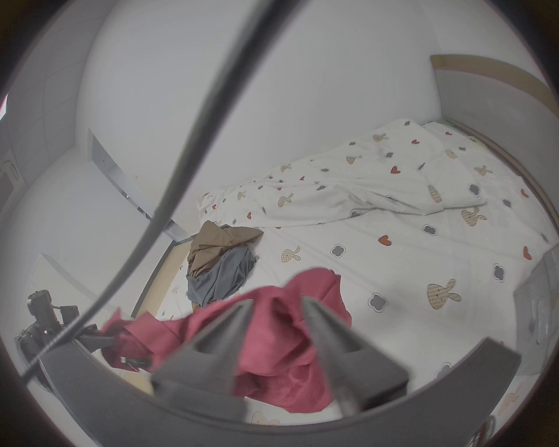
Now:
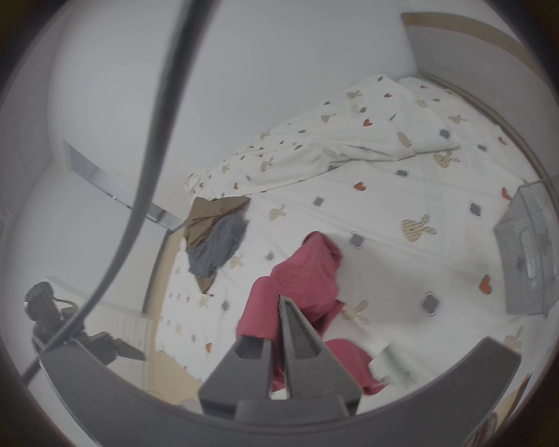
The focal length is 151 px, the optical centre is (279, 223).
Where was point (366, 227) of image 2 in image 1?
[389, 289]
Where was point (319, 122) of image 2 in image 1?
[344, 163]
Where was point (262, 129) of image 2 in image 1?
[283, 161]
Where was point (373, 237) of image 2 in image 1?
[396, 301]
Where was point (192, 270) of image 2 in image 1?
[190, 296]
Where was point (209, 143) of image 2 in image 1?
[228, 167]
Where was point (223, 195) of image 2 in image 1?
[234, 222]
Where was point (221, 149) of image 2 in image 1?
[240, 174]
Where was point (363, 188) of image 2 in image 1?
[389, 242]
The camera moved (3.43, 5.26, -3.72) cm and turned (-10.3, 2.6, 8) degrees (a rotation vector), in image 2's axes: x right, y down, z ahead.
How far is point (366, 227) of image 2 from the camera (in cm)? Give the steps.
In image 1: (389, 289)
Lens distortion: too large to triangulate
Depth by eye: about 36.6 cm
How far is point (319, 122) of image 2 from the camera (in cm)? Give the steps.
In image 1: (344, 163)
Lens distortion: too large to triangulate
Depth by eye: about 64.1 cm
